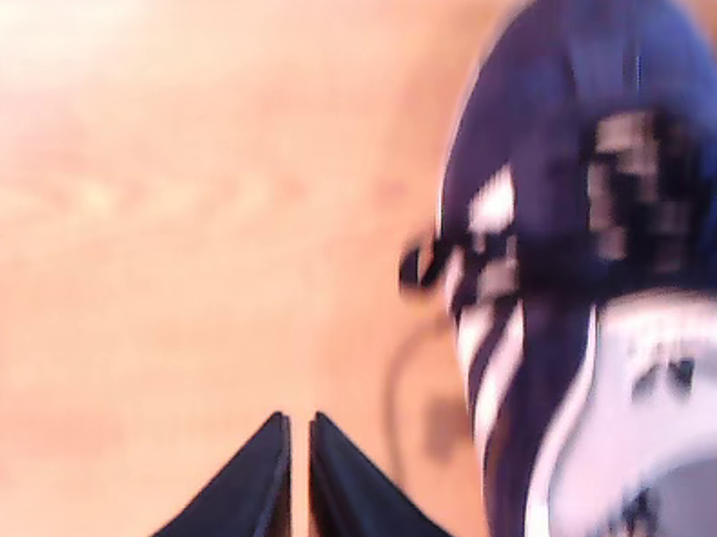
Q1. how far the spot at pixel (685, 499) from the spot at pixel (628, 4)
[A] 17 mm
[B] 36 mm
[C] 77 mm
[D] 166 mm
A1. D

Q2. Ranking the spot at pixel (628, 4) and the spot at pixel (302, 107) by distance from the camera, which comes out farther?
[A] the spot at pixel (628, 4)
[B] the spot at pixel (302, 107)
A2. B

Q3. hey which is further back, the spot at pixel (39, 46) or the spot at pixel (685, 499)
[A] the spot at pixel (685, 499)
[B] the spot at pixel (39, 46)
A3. B

